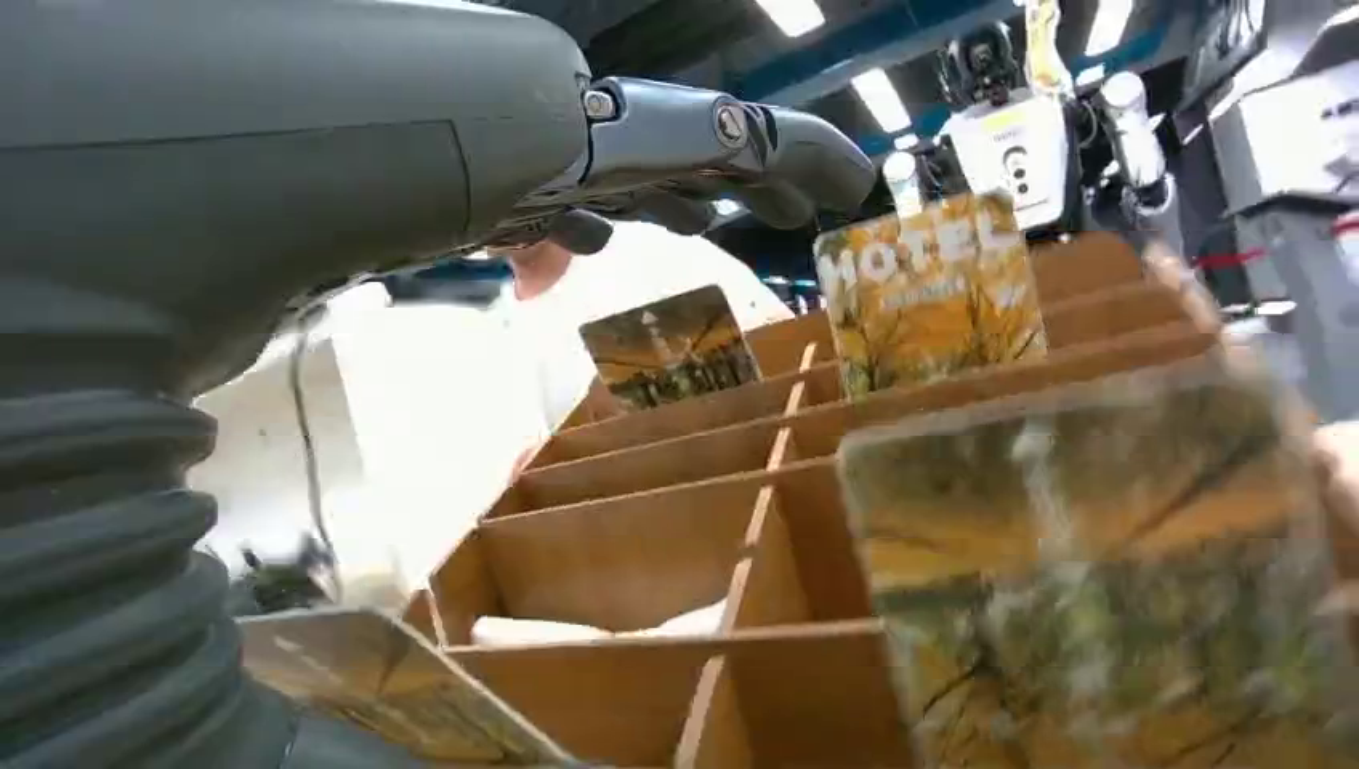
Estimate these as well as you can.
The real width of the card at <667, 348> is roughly 32 mm.
